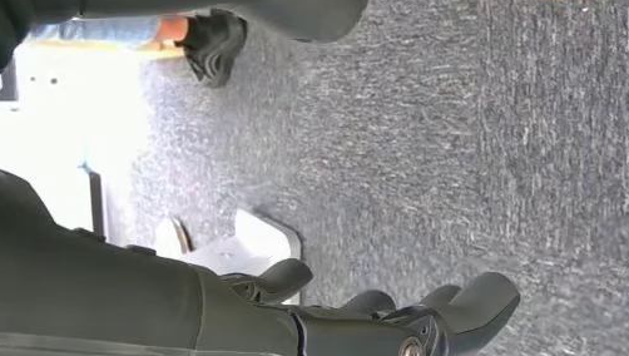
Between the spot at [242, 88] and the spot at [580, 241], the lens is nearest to the spot at [580, 241].
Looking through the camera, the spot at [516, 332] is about 758 millimetres away.
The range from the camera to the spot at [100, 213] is 3129 millimetres.
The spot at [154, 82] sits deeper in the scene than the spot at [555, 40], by 1421 millimetres.
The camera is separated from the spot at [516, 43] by 700 millimetres.
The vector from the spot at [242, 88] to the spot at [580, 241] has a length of 994 millimetres.
